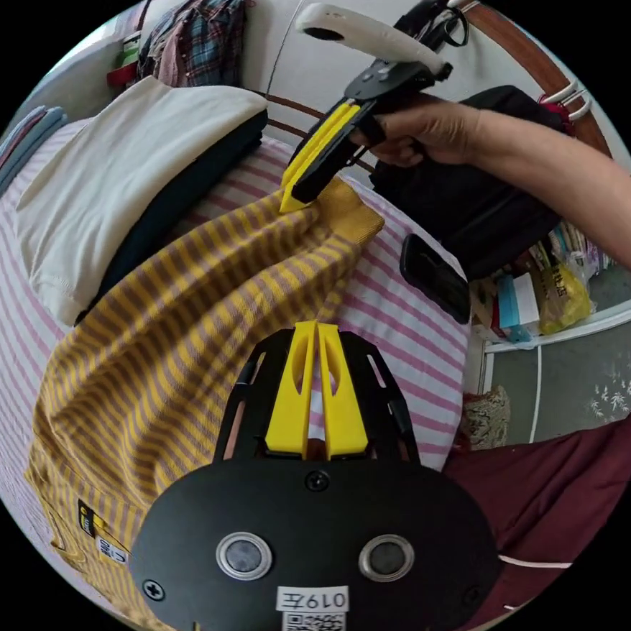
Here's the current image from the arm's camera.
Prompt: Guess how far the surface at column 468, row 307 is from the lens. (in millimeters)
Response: Roughly 246 mm

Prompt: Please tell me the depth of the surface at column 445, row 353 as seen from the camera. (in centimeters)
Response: Roughly 20.7 cm

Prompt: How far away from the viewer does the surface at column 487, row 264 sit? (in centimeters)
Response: Roughly 55.5 cm

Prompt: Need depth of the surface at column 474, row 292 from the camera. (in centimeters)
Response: Roughly 76.8 cm

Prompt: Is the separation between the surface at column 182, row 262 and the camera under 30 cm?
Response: Yes

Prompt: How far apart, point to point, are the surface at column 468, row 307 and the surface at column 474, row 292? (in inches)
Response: Roughly 29.1 in

